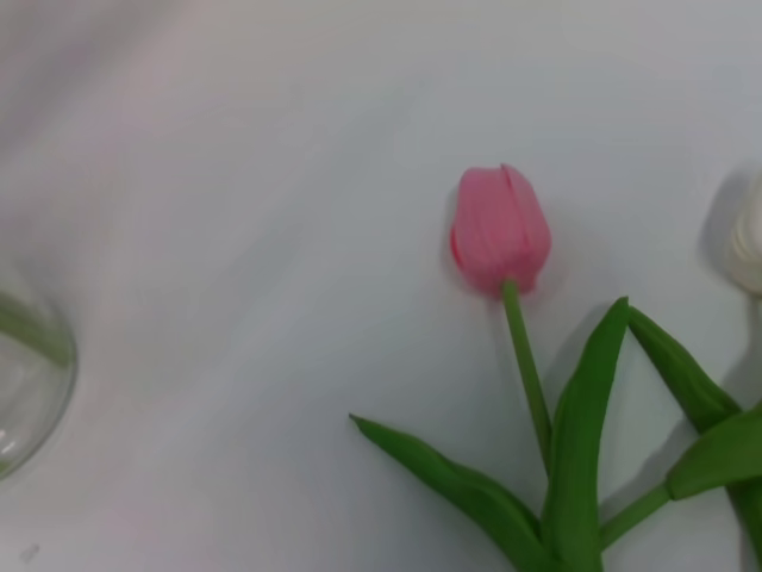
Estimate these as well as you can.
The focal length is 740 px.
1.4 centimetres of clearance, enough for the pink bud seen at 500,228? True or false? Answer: false
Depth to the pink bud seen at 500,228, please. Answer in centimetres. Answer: 24.0
